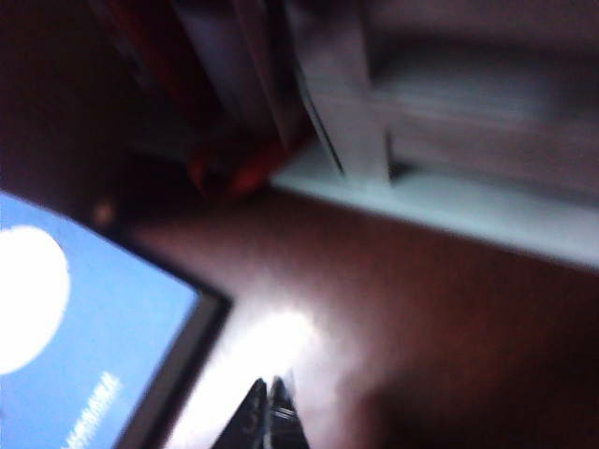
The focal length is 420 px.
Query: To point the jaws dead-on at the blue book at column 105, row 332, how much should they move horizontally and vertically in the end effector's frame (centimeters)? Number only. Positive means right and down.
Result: [-6.6, 3.6]
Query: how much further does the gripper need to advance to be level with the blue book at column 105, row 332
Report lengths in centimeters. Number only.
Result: 5.1
